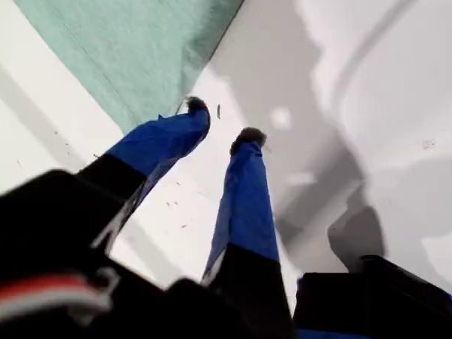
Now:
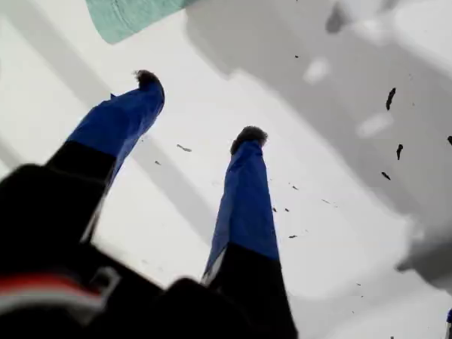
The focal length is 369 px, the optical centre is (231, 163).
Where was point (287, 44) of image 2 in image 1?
[146, 63]
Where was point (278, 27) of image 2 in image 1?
[138, 52]
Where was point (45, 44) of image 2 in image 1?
out of view
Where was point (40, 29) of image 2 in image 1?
out of view
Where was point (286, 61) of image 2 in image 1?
[148, 75]
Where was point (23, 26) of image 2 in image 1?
out of view
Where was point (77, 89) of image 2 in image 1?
[12, 105]
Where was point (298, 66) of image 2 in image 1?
[155, 78]
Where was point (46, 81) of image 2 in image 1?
out of view
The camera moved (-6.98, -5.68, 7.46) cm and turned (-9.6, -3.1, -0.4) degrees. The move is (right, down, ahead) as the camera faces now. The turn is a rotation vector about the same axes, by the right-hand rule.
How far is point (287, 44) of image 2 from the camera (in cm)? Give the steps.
In image 1: (146, 63)
Lens distortion: small
Without the rotation = (146, 63) rotated by (9.6, 3.1, 0.4) degrees = (163, -6)
Shift in x = 163 - 287 = -124 px
Pixels from centre = 163 - 231 = -68 px
Depth = (focal length * move right - pixels from centre * move ahead) / shift = (369 * (-6.98) - (-68) * 7.46) / (-124) = (-2575.62 - (-507.28)) / (-124) = -2068.34 / (-124) = 16.7 cm
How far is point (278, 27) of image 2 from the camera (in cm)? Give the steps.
In image 1: (138, 52)
Lens distortion: small
Without the rotation = (138, 52) rotated by (9.6, 3.1, 0.4) degrees = (154, -18)
Shift in x = 154 - 278 = -124 px
Pixels from centre = 154 - 231 = -77 px
Depth = (focal length * move right - pixels from centre * move ahead) / shift = (369 * (-6.98) - (-77) * 7.46) / (-124) = (-2575.62 - (-574.42)) / (-124) = -2001.2 / (-124) = 16.1 cm
